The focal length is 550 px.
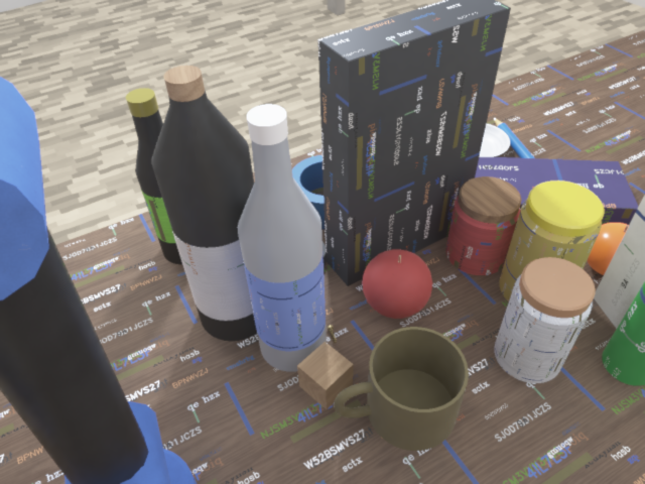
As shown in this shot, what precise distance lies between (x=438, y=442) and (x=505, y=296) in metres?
0.21

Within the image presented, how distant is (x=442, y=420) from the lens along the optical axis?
504 millimetres

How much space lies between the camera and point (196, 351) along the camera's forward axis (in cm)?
62.7

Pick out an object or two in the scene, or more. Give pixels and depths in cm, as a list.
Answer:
- jar [543, 319]: 51.0 cm
- bottle [206, 202]: 48.5 cm

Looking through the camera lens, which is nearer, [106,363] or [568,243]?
[106,363]

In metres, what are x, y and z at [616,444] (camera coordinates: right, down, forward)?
(0.286, 0.197, 0.538)

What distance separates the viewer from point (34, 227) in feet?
0.71

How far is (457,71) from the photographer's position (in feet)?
1.82

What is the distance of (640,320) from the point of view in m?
0.52

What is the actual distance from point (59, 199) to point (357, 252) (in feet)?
5.34

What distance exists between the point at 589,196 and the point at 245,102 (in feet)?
6.45

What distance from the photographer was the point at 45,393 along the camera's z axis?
30.2 centimetres

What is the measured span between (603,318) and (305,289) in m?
0.37

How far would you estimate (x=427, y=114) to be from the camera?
570 millimetres

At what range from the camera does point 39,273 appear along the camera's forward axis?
0.26 meters

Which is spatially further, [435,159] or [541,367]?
[435,159]

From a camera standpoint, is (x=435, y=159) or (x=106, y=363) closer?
(x=106, y=363)

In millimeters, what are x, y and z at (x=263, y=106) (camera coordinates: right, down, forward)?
(-46, -105, 426)
